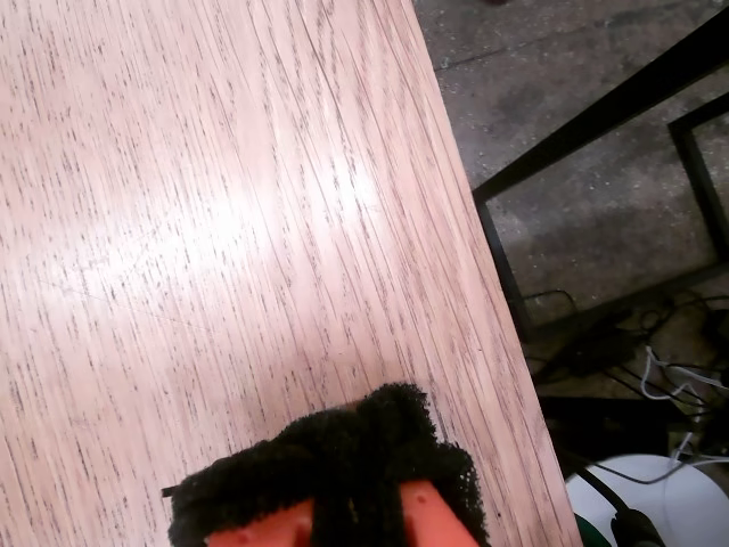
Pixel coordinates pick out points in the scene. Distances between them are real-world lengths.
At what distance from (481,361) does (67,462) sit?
3.95 inches

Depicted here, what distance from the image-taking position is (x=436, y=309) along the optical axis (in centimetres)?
9.6

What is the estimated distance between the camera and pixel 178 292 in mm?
92

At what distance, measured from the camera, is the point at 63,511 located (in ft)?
0.287

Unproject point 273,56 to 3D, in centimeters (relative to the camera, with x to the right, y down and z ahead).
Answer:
(-1.5, -5.4, 9.7)

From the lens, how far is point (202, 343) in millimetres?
92

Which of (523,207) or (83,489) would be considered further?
(523,207)

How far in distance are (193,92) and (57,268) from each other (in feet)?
0.173

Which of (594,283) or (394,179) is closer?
(394,179)

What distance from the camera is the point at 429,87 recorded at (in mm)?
99

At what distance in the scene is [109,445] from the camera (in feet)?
0.293

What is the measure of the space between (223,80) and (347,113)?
0.032 metres

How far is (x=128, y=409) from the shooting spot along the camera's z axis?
3.54 inches

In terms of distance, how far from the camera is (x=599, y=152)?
0.665 meters

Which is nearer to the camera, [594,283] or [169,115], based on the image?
[169,115]

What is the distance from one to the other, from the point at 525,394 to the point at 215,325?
0.257 feet

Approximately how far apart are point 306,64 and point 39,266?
8.0 cm

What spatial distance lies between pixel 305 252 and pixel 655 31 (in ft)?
2.886

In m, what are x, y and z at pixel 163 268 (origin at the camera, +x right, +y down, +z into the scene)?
(-0.040, -0.001, 0.092)

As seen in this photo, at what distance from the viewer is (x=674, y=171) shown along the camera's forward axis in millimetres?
671

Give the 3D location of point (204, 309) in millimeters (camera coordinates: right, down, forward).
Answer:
(-31, 9, 93)
